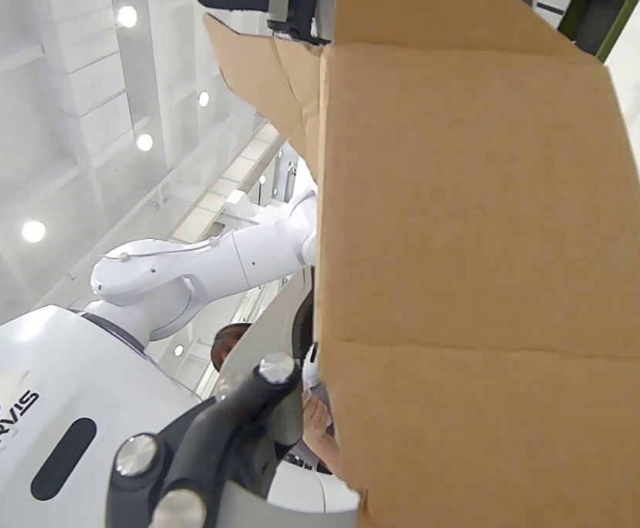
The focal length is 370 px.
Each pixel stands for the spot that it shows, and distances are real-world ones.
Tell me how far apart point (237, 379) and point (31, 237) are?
514.7 centimetres

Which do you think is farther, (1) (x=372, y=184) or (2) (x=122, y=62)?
(2) (x=122, y=62)

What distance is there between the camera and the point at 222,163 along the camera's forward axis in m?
6.65

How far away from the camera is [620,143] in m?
0.08

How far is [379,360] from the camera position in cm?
6.3

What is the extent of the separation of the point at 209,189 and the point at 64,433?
6.50m

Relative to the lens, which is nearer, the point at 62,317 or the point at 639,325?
the point at 639,325

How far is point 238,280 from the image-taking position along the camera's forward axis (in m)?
0.52

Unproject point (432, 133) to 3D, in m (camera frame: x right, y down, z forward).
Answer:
(0.024, -0.028, 0.079)

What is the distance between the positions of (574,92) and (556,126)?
11 millimetres

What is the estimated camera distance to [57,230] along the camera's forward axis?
4.38 meters

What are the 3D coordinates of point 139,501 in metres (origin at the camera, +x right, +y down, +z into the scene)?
(-0.032, 0.041, 0.063)

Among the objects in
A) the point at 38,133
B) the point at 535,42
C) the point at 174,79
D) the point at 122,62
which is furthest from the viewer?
the point at 174,79

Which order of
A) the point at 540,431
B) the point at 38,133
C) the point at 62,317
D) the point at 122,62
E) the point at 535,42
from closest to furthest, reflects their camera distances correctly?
the point at 540,431, the point at 535,42, the point at 62,317, the point at 38,133, the point at 122,62

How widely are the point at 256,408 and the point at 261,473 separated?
15mm

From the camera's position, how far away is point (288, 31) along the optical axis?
0.19m

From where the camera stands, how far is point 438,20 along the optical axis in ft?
0.28

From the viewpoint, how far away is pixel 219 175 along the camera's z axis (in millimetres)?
6602

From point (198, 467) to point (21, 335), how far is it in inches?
17.09

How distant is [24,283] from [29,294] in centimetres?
14.6

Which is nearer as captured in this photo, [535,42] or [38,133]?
[535,42]

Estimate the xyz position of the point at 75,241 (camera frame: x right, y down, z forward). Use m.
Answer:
(-3.089, -0.278, 4.631)

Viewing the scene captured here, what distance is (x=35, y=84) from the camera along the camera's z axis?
153.87 inches
